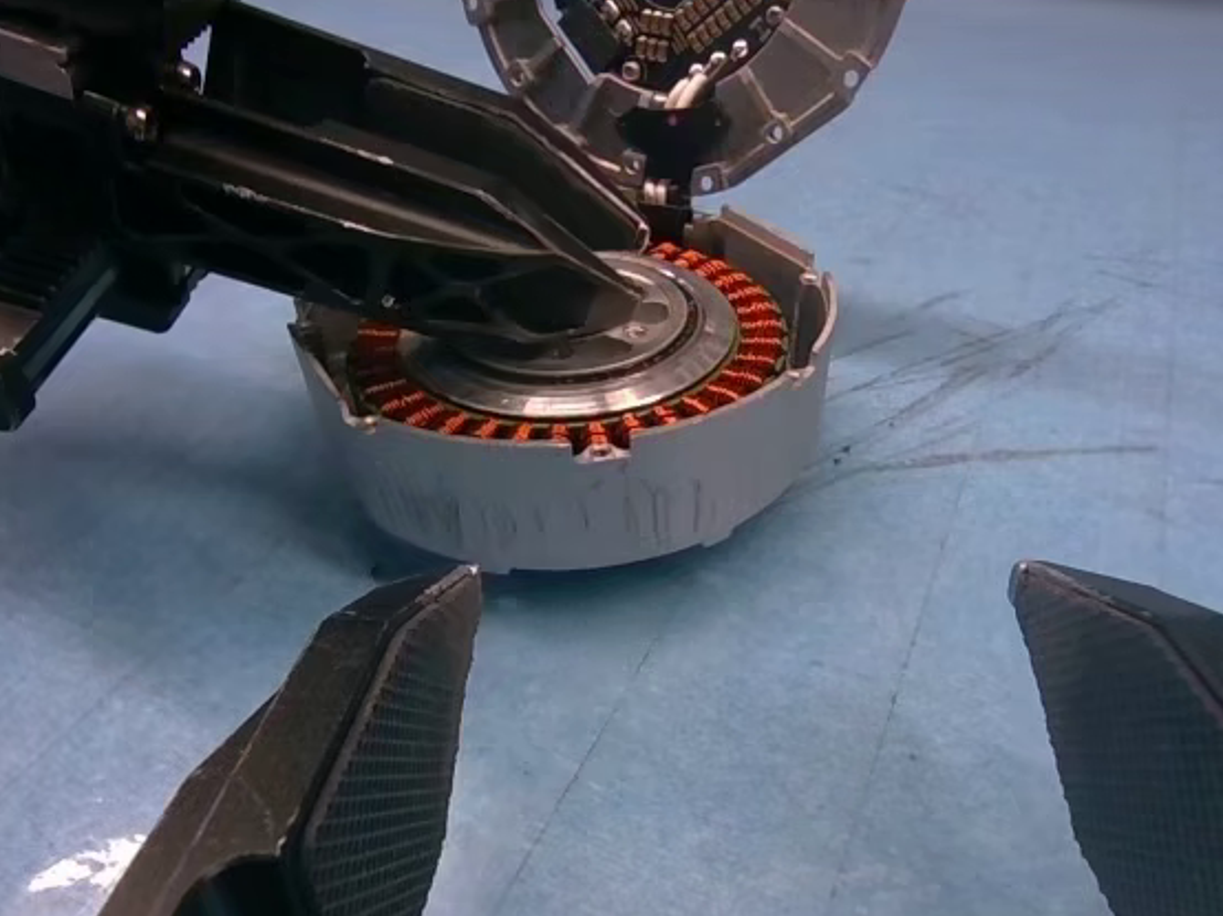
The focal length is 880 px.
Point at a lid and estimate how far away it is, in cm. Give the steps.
Position in the image: (685, 76)
Edges: (504, 84), (862, 84)
Apparent size = 862 − 504 = 358 px
True size ≈ 7.6 cm
Depth = focal length × true size / apparent size = 880 × 7.6 / 358 = 18.7 cm
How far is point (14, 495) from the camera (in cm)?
16.6
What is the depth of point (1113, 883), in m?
0.08
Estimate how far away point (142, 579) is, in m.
0.15
